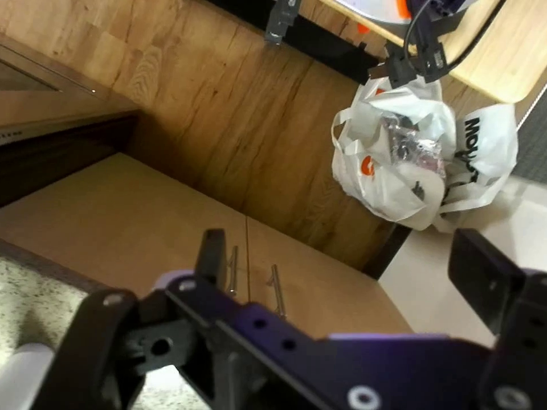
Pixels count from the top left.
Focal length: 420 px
front-most of the point at (64, 238), the point at (379, 294) = The point at (64, 238)
the point at (172, 101) camera depth = 1.185 m
real distance the point at (54, 30) to the point at (64, 238) = 0.789 m
